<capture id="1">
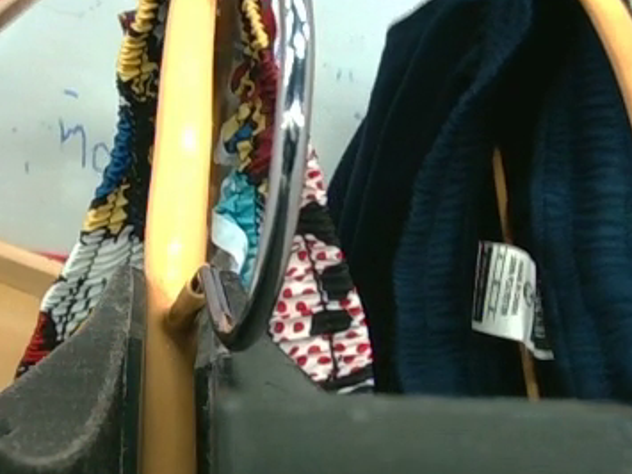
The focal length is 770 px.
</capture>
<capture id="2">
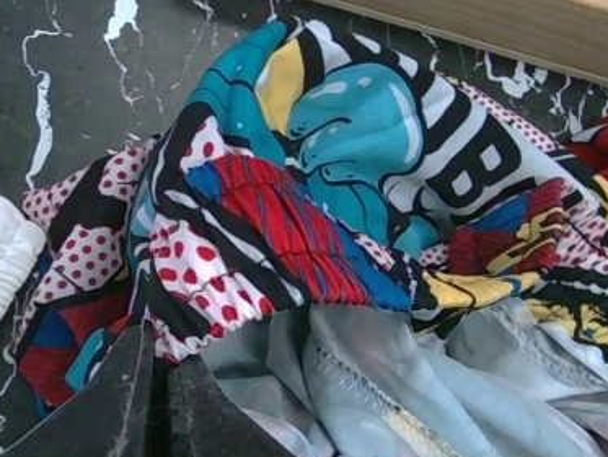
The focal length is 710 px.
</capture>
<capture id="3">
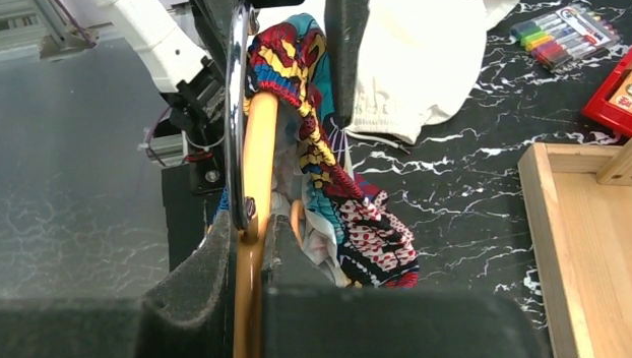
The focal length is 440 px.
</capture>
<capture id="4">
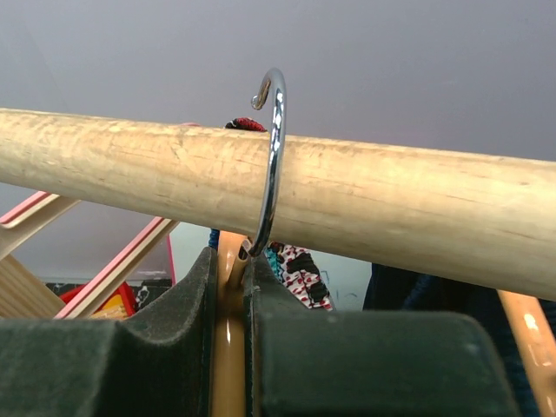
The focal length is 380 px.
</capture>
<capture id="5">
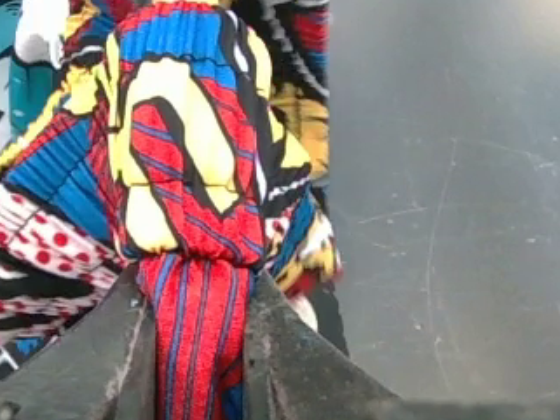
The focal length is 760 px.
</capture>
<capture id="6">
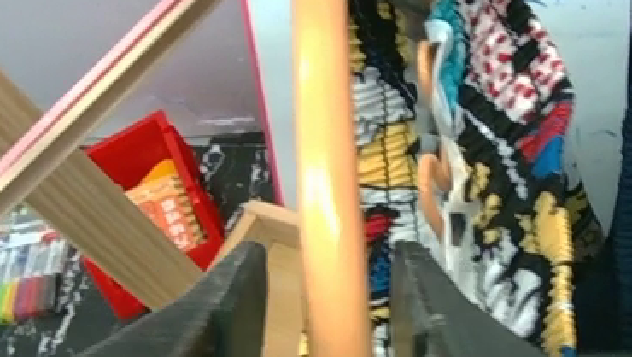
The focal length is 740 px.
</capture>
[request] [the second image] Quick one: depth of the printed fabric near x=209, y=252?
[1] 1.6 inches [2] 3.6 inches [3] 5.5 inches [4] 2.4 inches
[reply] [3] 5.5 inches
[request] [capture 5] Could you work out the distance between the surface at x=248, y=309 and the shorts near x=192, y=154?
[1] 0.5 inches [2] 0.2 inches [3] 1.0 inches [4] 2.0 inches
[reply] [3] 1.0 inches
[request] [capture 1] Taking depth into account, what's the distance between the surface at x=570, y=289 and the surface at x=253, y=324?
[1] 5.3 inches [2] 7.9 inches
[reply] [2] 7.9 inches
